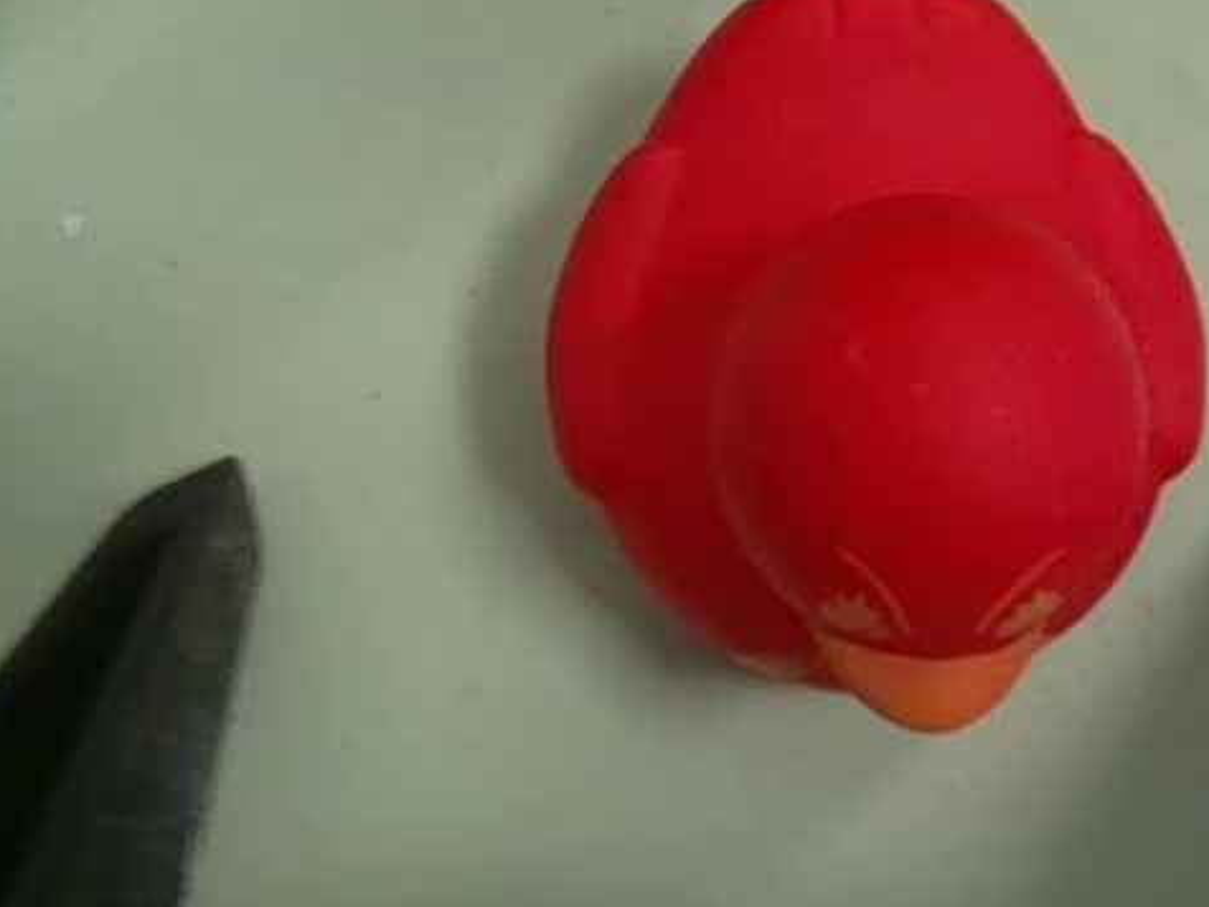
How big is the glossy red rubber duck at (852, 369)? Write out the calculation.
True size ≈ 4.3 cm
Opposite edges: (646, 576), (1091, 131)
Size in pixels = sqrt((1091 - 646)^2 + (576 - 131)^2) = 629 px
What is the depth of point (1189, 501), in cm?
13.1
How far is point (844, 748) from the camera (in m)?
0.129
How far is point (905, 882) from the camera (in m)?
0.127
